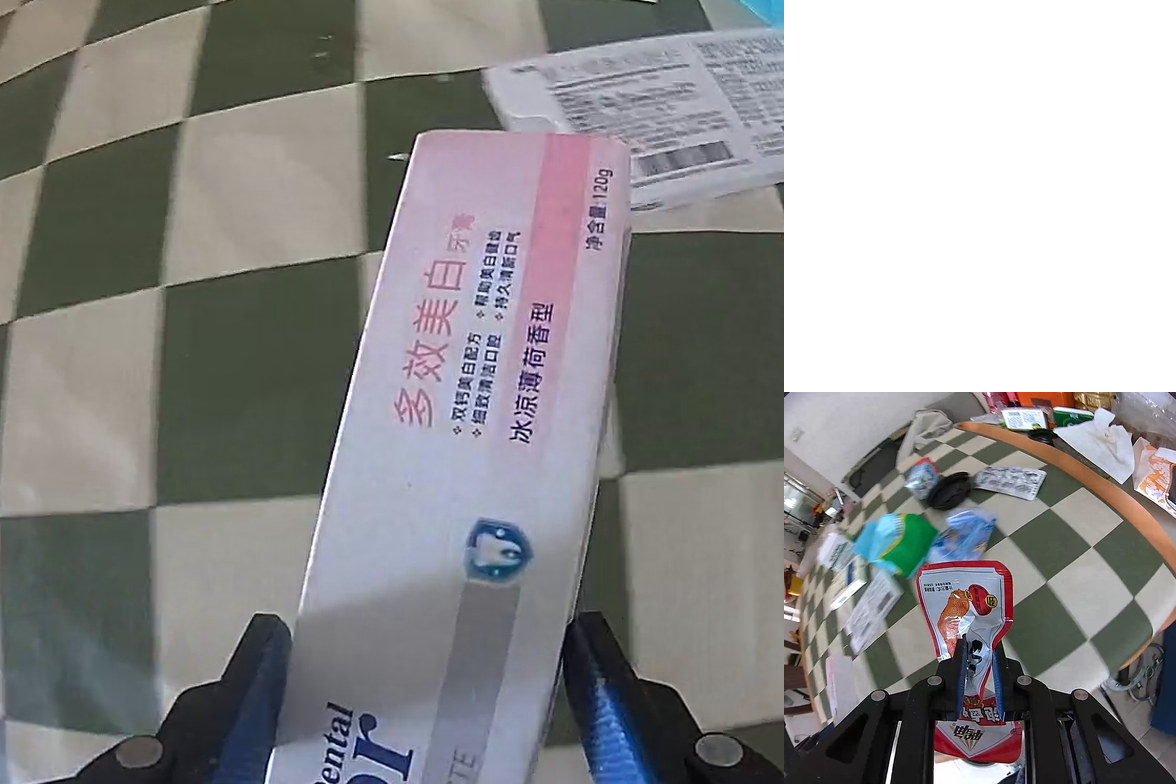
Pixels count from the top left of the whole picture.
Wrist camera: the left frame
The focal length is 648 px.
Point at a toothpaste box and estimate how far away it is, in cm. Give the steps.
Position in the image: (475, 482)
Opposite edges: (304, 582), (563, 638)
Size in the image = sqrt((563 - 304)^2 + (638 - 582)^2) = 265 px
Real size: about 4.6 cm
Distance = focal length * real size / size in the image = 648 * 4.6 / 265 = 11.2 cm
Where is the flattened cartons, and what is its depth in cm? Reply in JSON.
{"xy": [694, 109], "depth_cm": 22.4}
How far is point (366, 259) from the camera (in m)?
0.228
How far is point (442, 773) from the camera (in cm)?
9.9
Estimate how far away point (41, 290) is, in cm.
24.3
